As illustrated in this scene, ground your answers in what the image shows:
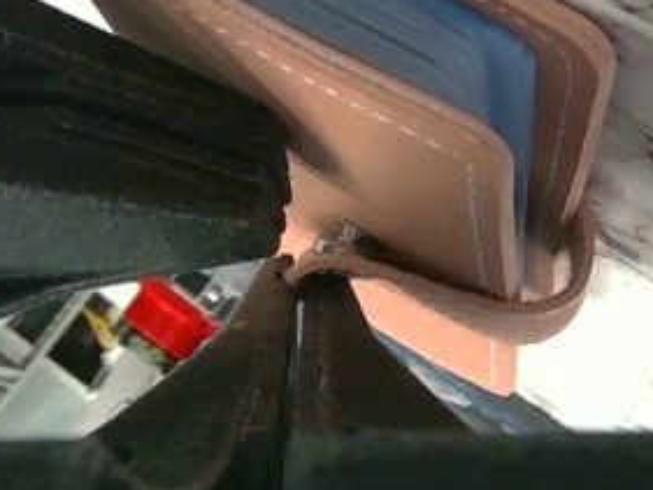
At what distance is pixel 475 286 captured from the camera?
4.93 inches

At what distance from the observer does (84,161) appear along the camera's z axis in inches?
3.77

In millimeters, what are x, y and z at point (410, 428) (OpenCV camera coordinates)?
(7, 15, 80)

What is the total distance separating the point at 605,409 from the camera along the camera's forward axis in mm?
266

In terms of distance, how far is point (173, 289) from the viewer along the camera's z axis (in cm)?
110.9

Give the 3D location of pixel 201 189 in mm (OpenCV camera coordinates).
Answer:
(-14, -6, 103)

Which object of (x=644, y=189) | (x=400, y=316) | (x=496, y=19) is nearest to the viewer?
(x=496, y=19)

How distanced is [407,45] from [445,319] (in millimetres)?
74

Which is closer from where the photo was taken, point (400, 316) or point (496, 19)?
point (496, 19)

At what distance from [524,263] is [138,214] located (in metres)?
0.06

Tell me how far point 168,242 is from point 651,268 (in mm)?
76

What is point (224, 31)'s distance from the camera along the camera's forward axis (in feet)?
0.32

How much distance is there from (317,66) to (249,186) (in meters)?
0.02

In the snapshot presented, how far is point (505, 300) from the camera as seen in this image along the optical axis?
0.407 ft

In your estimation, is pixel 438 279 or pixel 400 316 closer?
pixel 438 279

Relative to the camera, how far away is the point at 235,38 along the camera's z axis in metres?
0.10

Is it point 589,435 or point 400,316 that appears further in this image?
point 400,316

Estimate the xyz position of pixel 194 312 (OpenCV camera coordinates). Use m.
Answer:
(-0.160, 0.079, 1.123)

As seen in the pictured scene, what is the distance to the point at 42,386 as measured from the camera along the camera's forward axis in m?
2.37

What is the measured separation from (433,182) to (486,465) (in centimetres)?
6.6

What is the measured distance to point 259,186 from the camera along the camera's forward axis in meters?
0.11

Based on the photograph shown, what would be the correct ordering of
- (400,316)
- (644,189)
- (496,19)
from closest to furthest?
(496,19)
(644,189)
(400,316)

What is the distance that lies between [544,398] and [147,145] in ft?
0.80
